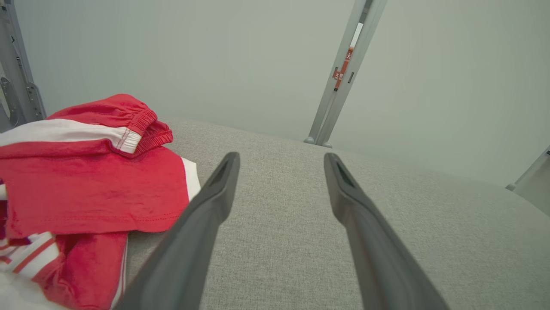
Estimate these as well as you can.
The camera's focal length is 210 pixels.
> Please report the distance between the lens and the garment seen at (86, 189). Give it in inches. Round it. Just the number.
7
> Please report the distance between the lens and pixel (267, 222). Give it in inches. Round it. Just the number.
10
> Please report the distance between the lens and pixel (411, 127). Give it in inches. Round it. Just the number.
30
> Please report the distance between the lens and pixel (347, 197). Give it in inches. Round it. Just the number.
3
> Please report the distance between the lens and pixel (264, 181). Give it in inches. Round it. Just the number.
12
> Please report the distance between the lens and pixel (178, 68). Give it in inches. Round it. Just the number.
26
